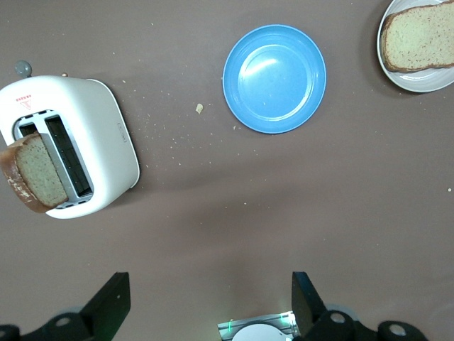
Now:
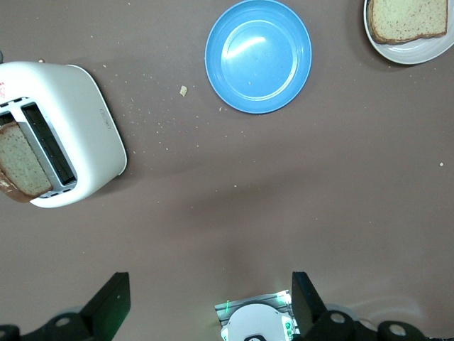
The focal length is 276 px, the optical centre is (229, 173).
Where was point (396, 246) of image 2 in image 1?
[403, 271]
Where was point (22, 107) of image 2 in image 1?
[45, 119]
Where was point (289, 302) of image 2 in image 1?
[293, 322]
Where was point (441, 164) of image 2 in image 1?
[449, 189]
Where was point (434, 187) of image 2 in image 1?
[442, 212]
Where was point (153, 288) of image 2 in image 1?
[157, 303]
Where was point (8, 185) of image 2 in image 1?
[29, 195]
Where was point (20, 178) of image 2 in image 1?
[40, 189]
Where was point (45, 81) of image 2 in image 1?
[70, 95]
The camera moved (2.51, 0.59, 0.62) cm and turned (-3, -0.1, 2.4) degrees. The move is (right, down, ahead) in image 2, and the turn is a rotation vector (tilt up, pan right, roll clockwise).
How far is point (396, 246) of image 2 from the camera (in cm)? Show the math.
Same point in image 1: (403, 271)
Lens distortion: small
Without the rotation = (403, 271) rotated by (3, 0.1, -2.4) degrees = (404, 248)
Shift in x = 404 - 396 = 8 px, too small to triangulate
Depth by eye ≈ 66.2 cm
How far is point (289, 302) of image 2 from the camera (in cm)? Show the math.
Same point in image 1: (293, 322)
Lens distortion: small
Without the rotation = (293, 322) rotated by (3, 0.1, -2.4) degrees = (298, 301)
Shift in x = 298 - 289 = 9 px, too small to triangulate
Depth by eye ≈ 70.8 cm
